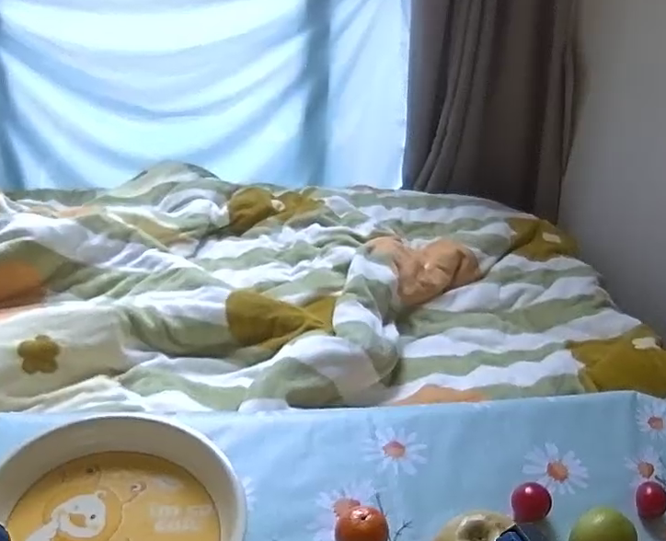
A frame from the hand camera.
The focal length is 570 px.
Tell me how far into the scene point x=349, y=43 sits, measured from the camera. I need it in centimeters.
around 153.8 cm
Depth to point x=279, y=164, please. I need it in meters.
around 1.655 m
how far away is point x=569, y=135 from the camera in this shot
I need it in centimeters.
around 144.3 cm
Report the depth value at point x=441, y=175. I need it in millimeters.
around 1578 mm
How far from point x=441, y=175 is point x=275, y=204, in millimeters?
around 524 mm
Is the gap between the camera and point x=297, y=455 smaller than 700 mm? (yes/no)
yes
